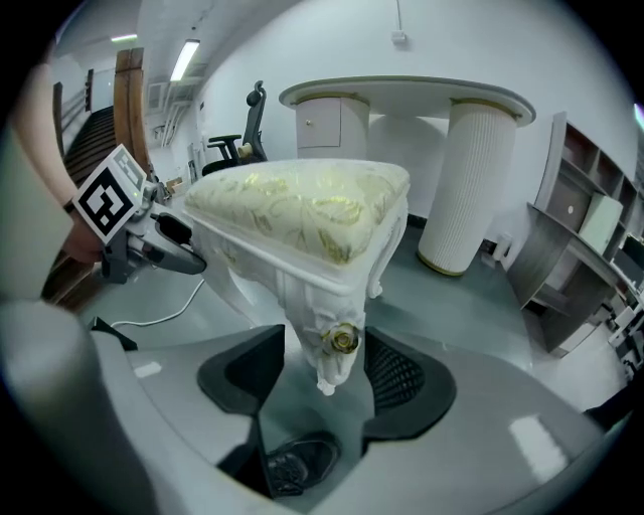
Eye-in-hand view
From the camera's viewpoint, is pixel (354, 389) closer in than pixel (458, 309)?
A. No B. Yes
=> B. Yes
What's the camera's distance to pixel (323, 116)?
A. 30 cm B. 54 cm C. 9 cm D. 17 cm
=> B. 54 cm
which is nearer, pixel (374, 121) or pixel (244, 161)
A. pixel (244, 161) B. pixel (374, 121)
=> B. pixel (374, 121)
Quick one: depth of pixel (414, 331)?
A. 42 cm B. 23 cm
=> A. 42 cm
